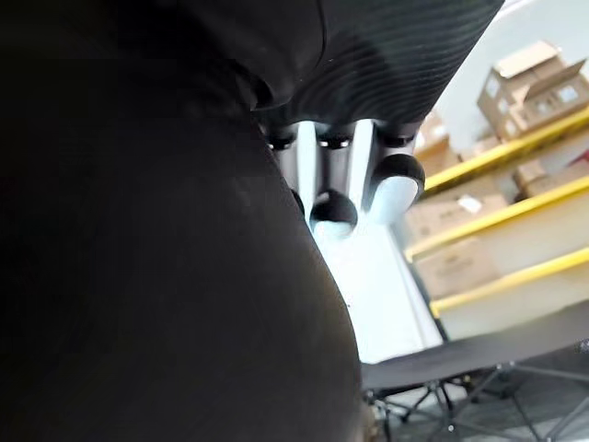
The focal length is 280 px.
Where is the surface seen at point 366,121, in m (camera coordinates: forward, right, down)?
(0.093, 0.026, -0.037)

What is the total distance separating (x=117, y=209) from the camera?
0.045m

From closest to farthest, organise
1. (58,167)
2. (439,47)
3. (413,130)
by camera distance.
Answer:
(58,167) → (439,47) → (413,130)

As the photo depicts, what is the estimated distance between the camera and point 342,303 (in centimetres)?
9.3

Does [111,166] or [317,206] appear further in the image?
[317,206]

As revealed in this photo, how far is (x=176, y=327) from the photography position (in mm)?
47

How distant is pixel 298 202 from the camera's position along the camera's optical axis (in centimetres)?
12.4

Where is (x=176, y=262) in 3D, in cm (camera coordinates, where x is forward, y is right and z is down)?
(4.9, -2.0, 0.5)

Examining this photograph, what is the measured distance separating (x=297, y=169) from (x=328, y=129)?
2.3cm

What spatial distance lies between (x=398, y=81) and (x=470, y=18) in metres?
0.019

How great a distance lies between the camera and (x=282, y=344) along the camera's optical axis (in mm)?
63

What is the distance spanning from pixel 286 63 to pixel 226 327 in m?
0.056

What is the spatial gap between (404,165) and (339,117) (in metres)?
0.035

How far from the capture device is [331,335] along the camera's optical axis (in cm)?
8.2

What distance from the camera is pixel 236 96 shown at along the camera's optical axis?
2.40 inches

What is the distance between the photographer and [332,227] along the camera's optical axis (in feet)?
0.410

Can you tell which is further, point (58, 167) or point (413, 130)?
point (413, 130)

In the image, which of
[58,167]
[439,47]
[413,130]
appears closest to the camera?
[58,167]

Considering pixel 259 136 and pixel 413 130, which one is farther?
pixel 413 130

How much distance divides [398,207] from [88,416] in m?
0.114

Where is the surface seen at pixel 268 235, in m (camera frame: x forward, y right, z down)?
(0.065, -0.005, 0.001)

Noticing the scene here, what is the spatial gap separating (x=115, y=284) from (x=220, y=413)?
0.034 metres

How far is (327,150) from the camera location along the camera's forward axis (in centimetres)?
11.2
